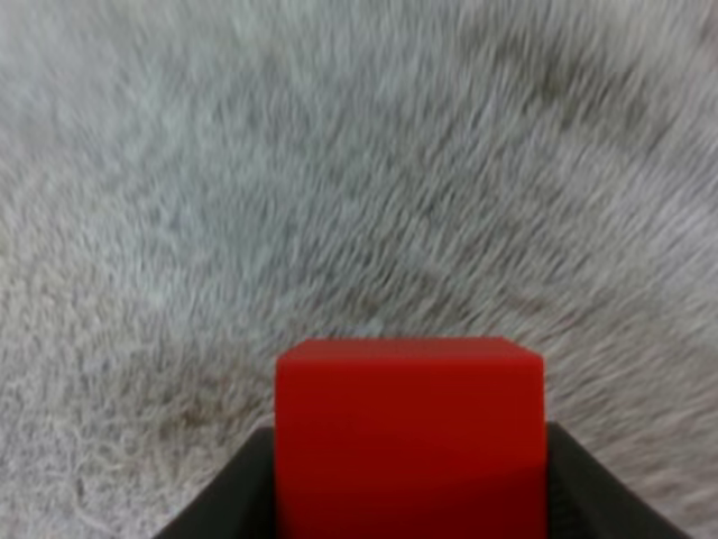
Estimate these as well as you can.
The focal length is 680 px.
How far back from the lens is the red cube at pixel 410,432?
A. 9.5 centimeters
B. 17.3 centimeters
A
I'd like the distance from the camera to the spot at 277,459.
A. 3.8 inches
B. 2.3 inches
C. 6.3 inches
A
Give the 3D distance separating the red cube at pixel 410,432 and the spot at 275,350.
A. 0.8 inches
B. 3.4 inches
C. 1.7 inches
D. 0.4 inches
B
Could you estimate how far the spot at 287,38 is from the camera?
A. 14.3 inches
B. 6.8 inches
B
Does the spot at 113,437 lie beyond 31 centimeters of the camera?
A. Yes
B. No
B
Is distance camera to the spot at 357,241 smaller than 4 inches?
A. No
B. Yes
A
